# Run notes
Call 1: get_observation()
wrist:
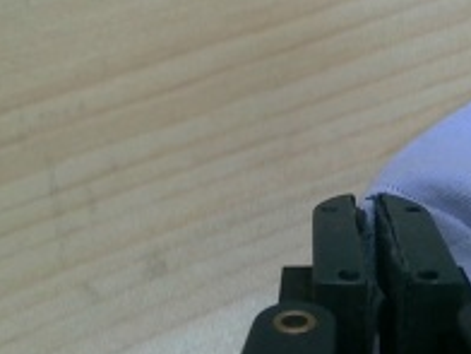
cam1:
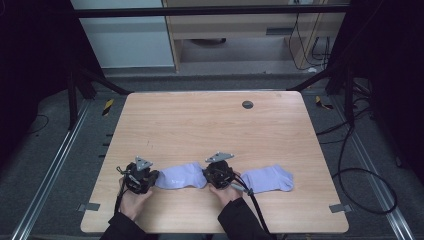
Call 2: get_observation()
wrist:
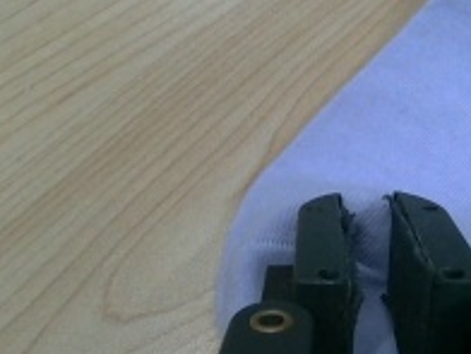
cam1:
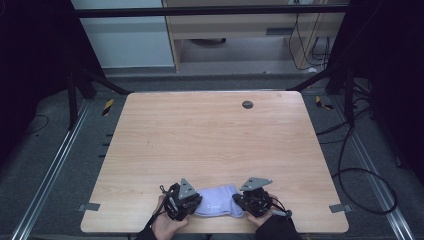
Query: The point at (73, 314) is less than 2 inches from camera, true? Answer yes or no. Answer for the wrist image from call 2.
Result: no
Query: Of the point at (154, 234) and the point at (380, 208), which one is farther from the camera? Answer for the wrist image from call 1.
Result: the point at (154, 234)
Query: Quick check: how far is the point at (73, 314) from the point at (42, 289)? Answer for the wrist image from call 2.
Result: roughly 0.4 inches
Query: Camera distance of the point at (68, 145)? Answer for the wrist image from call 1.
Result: roughly 5.9 inches
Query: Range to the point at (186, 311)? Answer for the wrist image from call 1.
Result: roughly 4.8 inches
